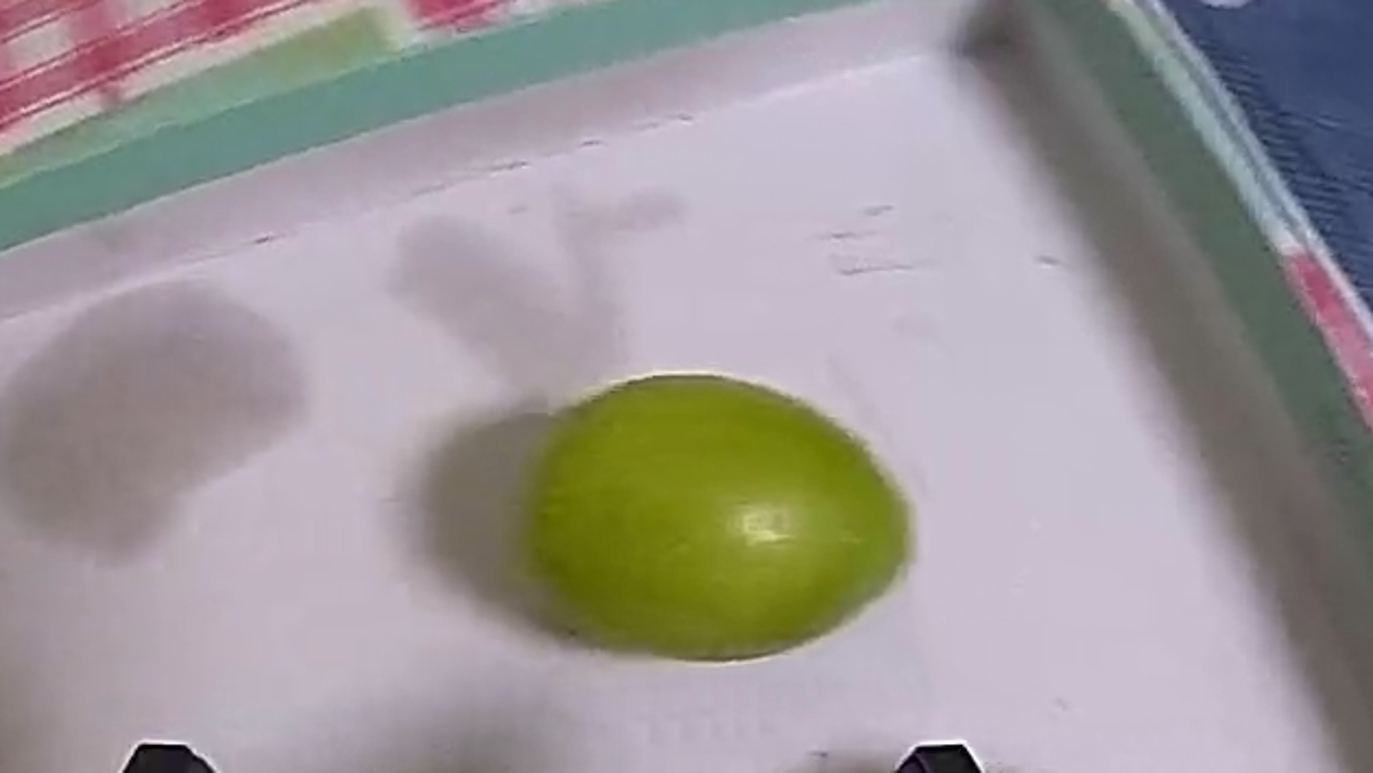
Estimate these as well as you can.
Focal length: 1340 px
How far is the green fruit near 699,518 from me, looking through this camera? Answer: 16.6 cm
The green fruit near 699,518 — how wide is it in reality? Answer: 5.0 cm
